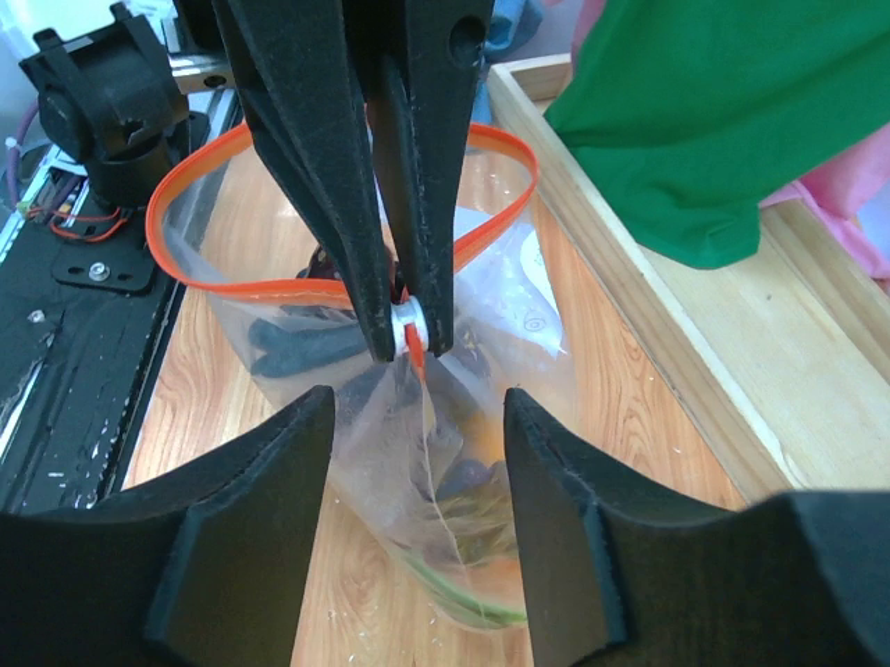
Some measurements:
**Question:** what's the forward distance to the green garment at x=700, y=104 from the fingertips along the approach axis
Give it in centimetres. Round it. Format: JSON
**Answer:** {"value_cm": 36}

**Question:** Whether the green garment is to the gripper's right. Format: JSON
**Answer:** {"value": true}

